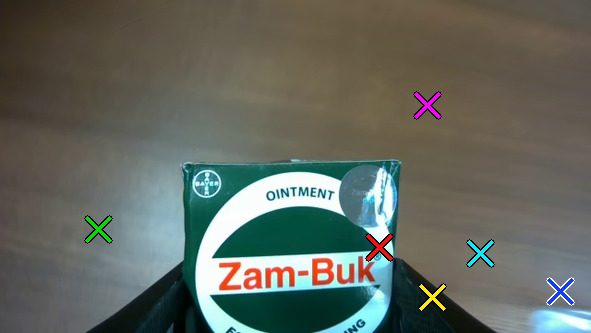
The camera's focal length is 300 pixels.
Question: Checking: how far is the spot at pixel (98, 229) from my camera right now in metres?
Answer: The camera is 0.253m from the spot at pixel (98, 229).

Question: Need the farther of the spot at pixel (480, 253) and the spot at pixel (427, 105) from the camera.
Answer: The spot at pixel (427, 105) is further.

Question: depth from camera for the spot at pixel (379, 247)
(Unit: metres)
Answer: It's about 0.085m away.

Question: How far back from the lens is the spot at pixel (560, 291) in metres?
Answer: Around 0.262m.

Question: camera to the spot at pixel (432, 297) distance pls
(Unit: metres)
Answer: It's 0.067m away.

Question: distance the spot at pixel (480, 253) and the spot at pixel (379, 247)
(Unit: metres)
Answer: About 0.240m.

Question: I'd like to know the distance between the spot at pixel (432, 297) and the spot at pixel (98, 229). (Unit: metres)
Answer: Around 0.273m, point to point.

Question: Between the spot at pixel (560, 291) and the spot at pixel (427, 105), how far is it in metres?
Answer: 0.207m or so.

